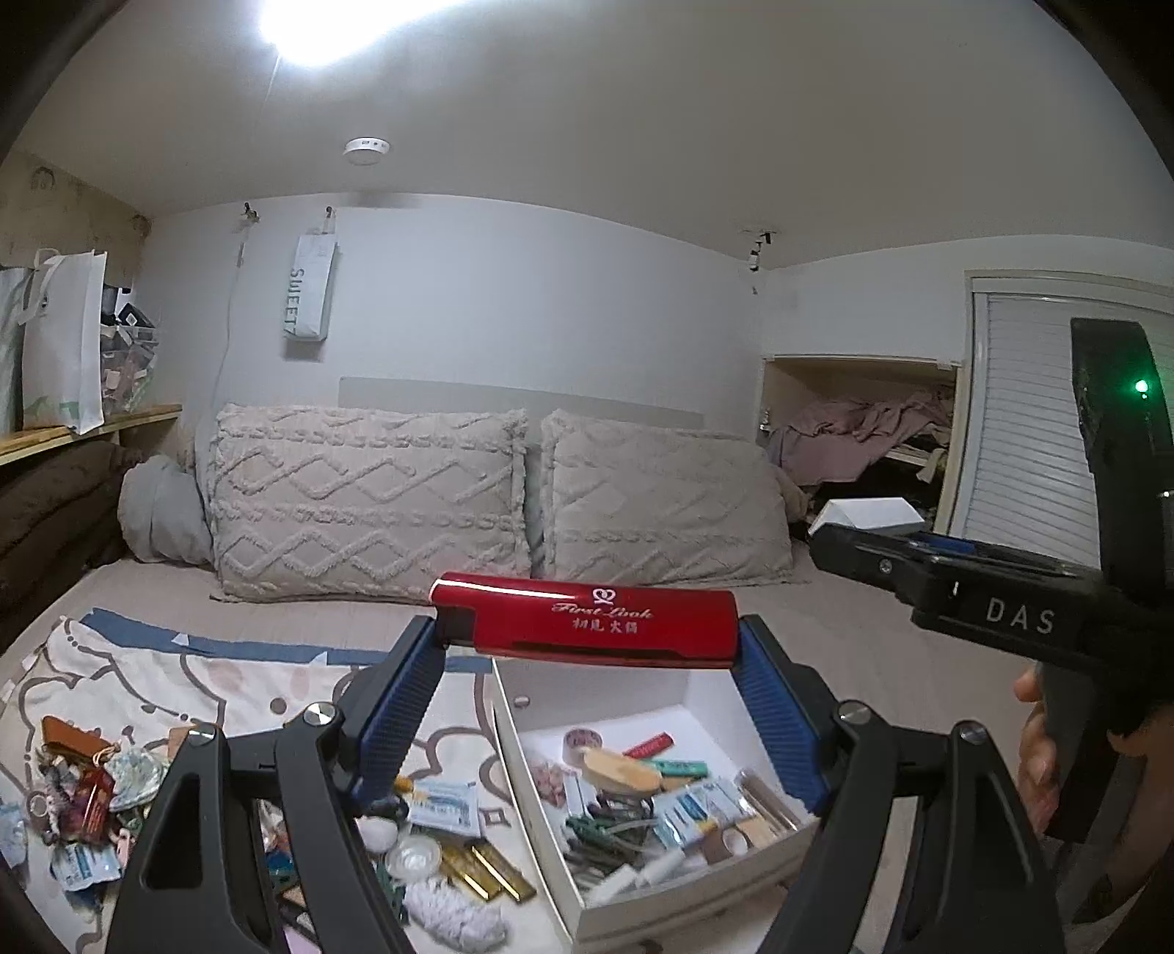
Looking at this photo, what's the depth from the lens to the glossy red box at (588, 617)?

10.7 centimeters

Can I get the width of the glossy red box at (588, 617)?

2.0 centimeters

